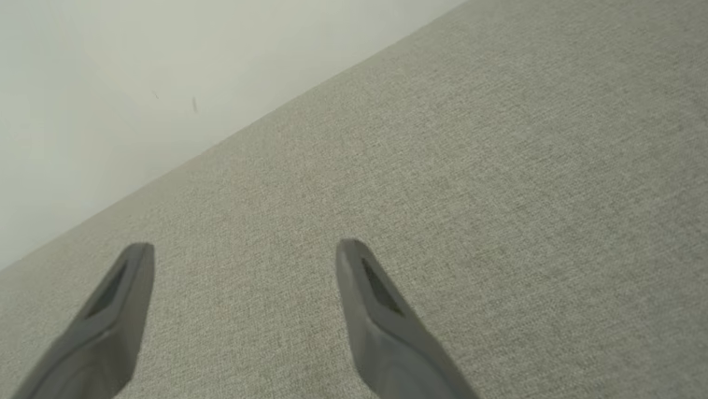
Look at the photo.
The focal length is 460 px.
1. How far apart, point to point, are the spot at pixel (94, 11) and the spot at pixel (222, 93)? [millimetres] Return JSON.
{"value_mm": 168}
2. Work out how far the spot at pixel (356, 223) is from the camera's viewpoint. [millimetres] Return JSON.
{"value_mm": 242}
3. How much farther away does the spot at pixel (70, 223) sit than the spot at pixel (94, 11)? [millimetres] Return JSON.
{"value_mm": 121}
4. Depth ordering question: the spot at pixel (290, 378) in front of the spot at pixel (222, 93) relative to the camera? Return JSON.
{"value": true}
